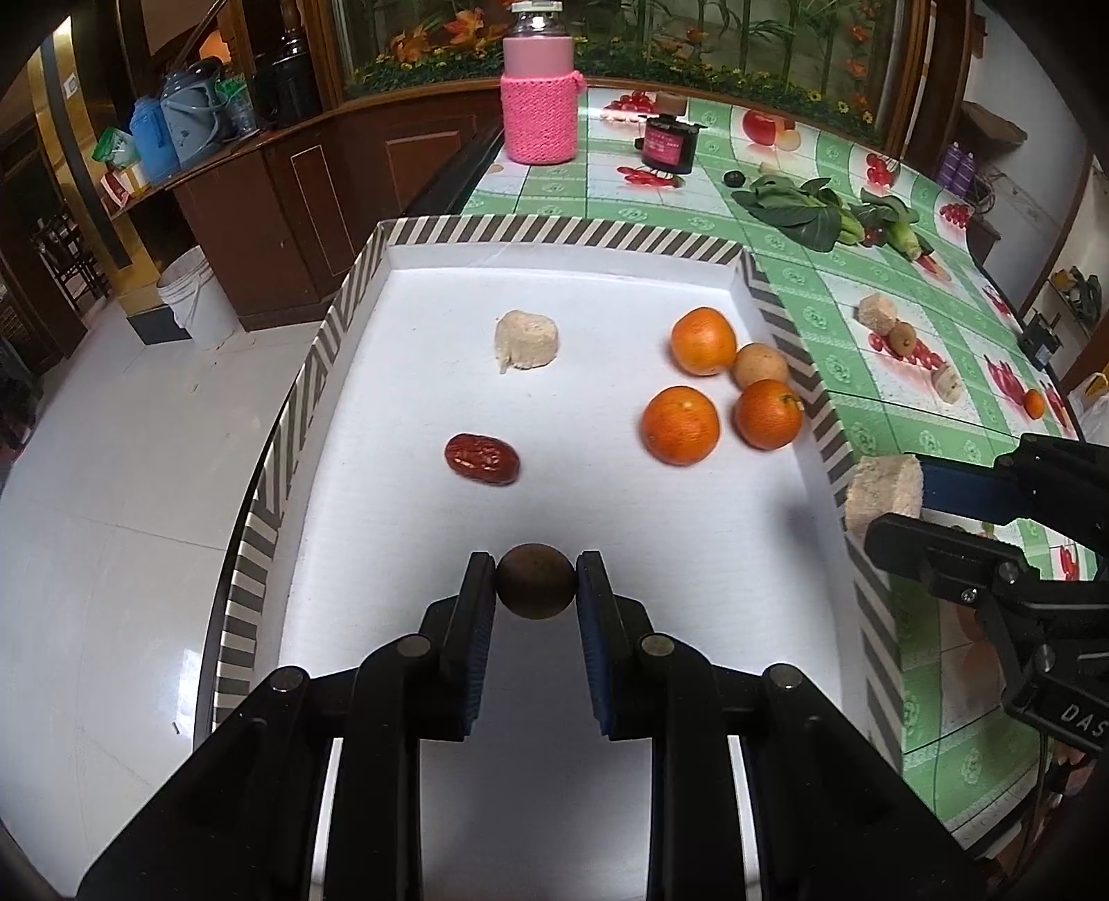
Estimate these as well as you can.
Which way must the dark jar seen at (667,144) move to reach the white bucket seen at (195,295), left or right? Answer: left
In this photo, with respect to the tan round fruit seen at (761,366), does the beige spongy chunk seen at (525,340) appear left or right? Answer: left
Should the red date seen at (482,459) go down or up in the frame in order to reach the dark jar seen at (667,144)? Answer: up
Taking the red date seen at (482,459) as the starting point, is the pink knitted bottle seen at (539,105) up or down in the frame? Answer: up
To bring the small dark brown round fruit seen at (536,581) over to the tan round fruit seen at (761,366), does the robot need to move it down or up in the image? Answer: up
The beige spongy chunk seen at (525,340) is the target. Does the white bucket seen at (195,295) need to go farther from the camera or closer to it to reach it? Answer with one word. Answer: closer
